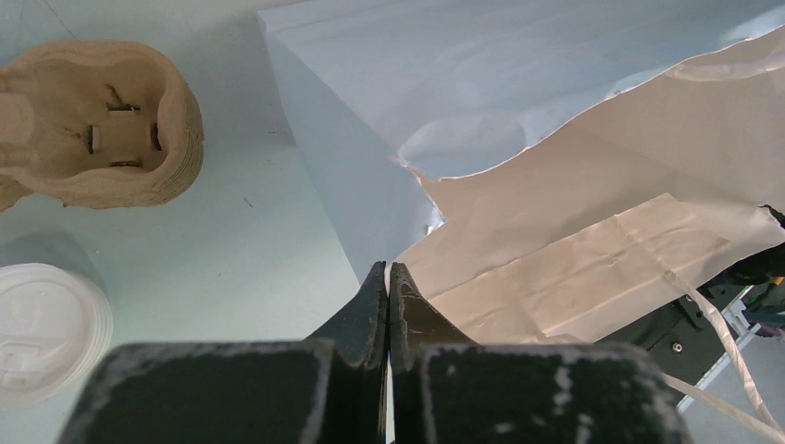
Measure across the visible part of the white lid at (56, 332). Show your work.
True size ≈ 8.4 cm
Edges: (56, 267), (56, 392)
Size in the image = 392 - 267 = 125 px
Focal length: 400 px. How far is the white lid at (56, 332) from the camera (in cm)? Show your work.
Depth = focal length · true size / size in the image = 400 · 8.4 / 125 = 26.9 cm
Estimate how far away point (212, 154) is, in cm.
33.9
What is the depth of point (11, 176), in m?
0.242
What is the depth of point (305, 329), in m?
0.335
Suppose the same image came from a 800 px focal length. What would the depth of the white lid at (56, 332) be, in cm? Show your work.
Depth = focal length · true size / size in the image = 800 · 8.4 / 125 = 53.8 cm
